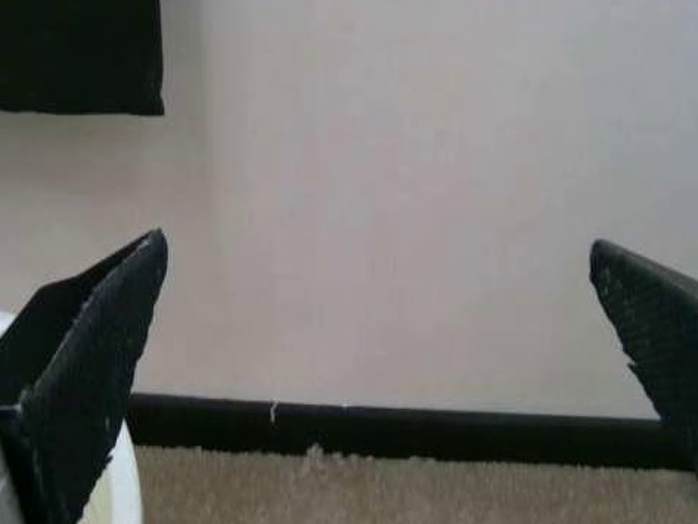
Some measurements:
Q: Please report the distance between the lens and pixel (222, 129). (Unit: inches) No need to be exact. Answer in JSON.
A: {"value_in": 16}
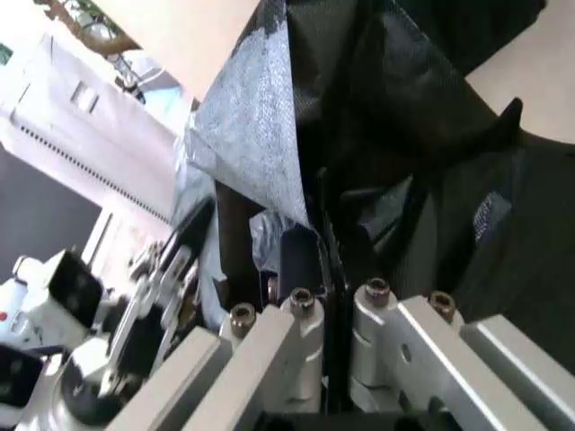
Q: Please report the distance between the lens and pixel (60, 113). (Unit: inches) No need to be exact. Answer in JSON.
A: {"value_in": 43}
